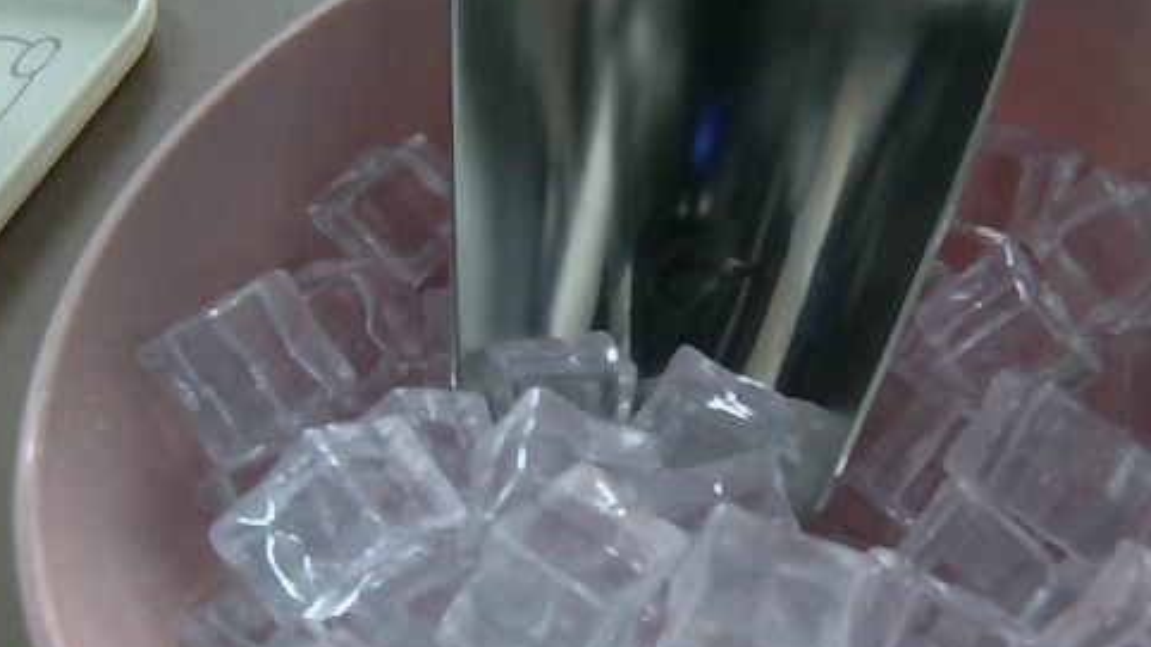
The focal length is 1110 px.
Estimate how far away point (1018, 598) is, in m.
0.187
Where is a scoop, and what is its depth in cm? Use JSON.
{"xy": [736, 13], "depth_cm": 19.4}
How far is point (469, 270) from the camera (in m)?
0.196
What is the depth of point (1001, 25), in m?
0.191
